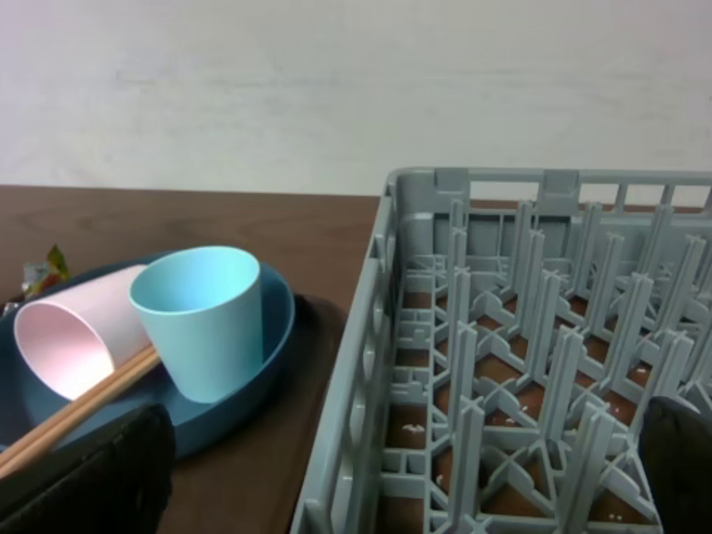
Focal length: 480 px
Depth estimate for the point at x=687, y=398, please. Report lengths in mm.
Approximately 273 mm.

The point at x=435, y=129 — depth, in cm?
Roughly 56.4 cm.

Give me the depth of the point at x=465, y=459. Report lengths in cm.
Roughly 20.4 cm from the viewpoint.

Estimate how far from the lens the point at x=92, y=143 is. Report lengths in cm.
Roughly 65.7 cm from the viewpoint.

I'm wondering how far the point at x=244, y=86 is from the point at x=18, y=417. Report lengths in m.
Around 0.416 m.

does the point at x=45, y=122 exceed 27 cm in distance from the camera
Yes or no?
Yes

